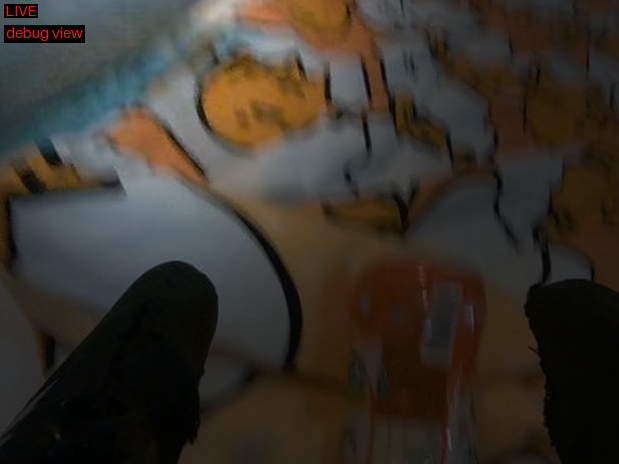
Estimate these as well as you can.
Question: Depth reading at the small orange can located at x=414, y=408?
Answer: roughly 175 mm

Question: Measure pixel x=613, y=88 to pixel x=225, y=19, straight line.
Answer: roughly 465 mm

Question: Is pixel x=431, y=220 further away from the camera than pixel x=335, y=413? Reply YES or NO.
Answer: YES

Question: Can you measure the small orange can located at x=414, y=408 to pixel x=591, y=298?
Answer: roughly 107 mm

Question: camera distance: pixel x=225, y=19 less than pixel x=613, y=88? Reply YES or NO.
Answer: YES

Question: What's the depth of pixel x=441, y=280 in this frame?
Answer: roughly 197 mm

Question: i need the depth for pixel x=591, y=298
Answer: roughly 83 mm

